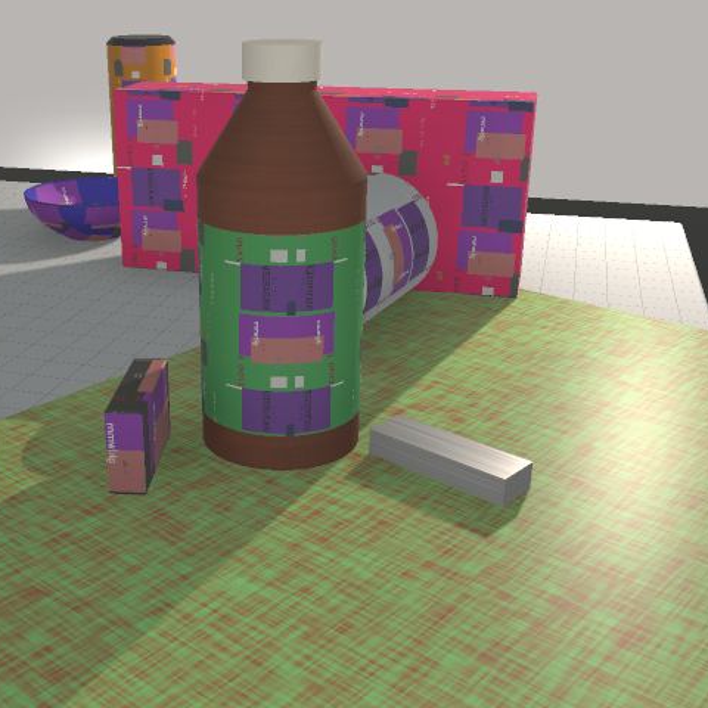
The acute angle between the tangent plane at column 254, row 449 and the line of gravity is 0 degrees.
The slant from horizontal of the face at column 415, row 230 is 68 degrees.
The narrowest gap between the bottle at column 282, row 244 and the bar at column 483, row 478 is 0.7 centimetres.
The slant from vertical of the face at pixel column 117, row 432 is 0 degrees.
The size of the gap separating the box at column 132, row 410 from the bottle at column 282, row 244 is 1.4 centimetres.
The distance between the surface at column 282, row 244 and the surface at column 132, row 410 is 8.2 centimetres.
